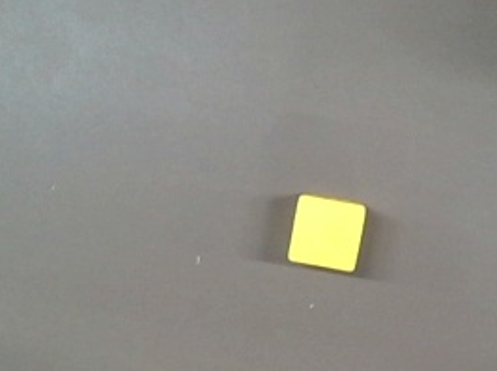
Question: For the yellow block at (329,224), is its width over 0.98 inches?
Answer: Yes.

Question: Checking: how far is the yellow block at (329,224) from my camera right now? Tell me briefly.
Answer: The range from the camera to the yellow block at (329,224) is 53.5 centimetres.

